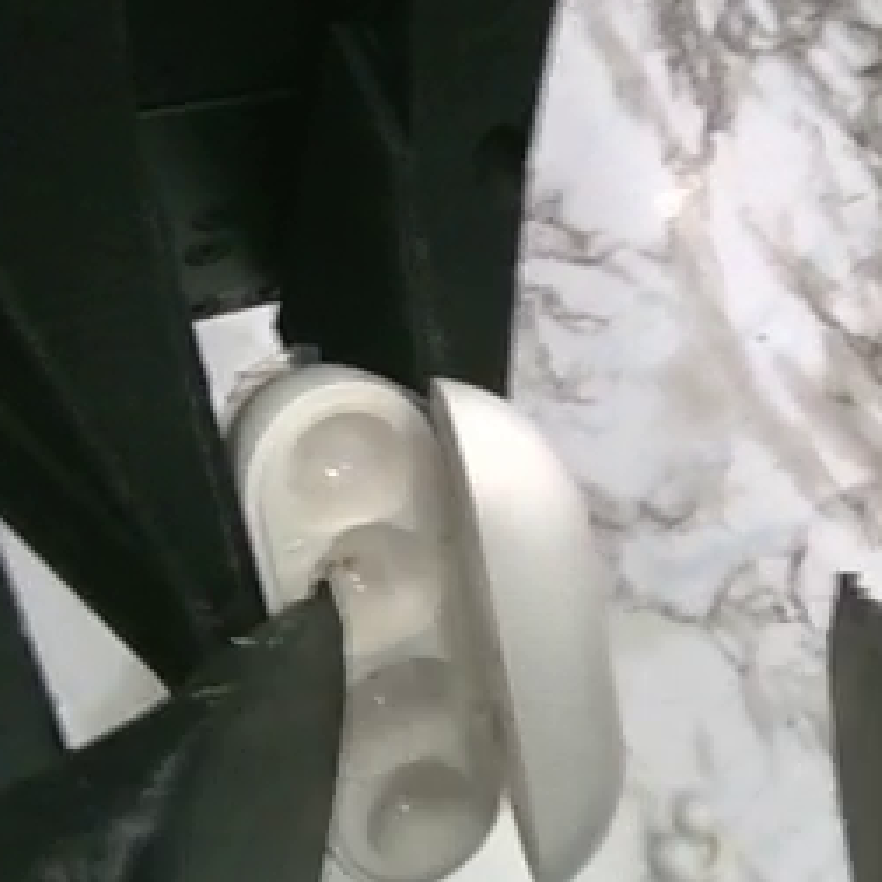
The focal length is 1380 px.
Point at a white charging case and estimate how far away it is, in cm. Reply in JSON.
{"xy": [442, 519], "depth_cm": 16.4}
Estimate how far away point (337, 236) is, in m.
0.17
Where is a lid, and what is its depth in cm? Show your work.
Location: (537, 631)
Opposite edges: (506, 403), (570, 881)
Size in pixels = √((570 − 506)² + (881 − 403)²) = 482 px
True size ≈ 5.8 cm
Depth = focal length × true size ÷ size in pixels = 1380 × 5.8 ÷ 482 = 16.6 cm
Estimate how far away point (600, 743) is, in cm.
16.1
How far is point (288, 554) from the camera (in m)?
0.16
